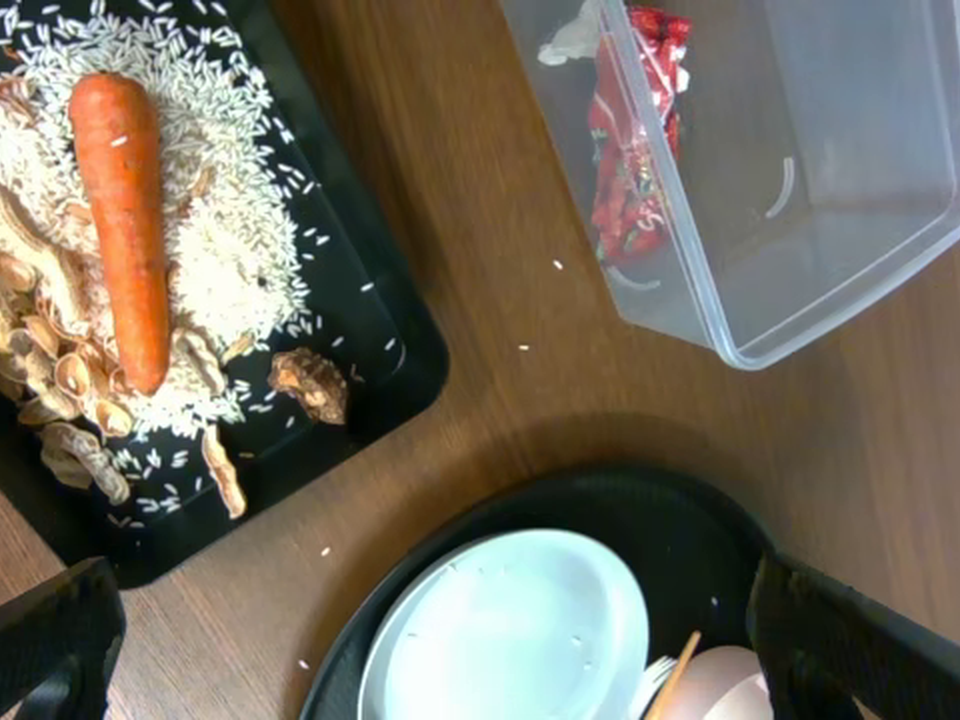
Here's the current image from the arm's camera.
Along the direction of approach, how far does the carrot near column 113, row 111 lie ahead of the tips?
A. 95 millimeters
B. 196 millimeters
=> B
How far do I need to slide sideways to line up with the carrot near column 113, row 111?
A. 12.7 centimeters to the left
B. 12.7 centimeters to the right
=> A
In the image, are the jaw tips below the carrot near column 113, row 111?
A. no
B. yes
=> B
